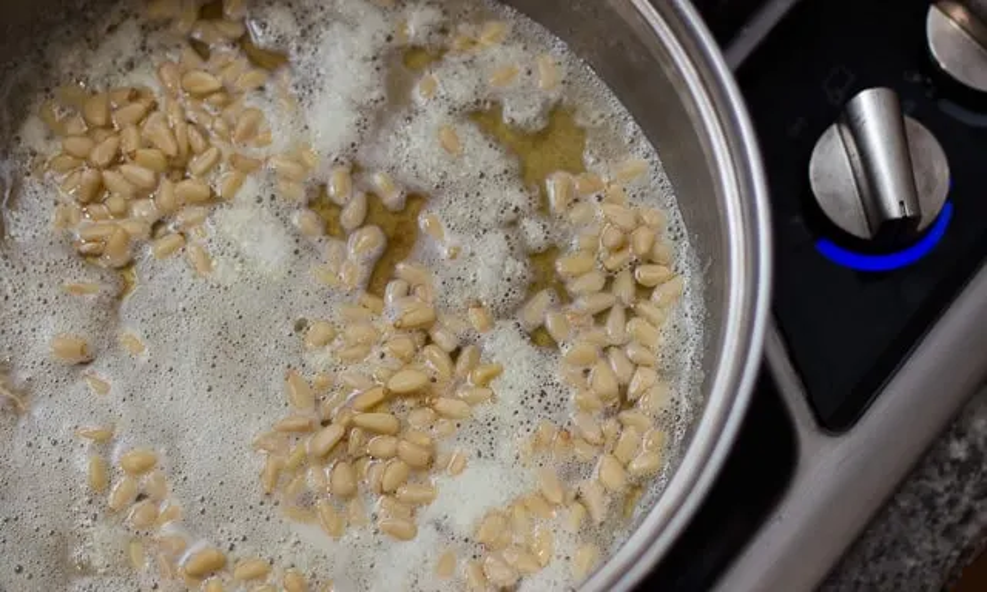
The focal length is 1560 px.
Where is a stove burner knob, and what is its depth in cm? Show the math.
Position in the image: (879, 171)
Edges: (855, 97), (902, 241)
Span in pixels = sqrt((902 - 855)**2 + (241 - 97)**2) = 151 px
Actual span ~ 5.0 cm
Distance = focal length * actual span / span in pixels = 1560 * 5.0 / 151 = 51.7 cm
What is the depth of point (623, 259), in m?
0.546
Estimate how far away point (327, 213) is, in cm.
55.9
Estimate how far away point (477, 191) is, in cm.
55.6
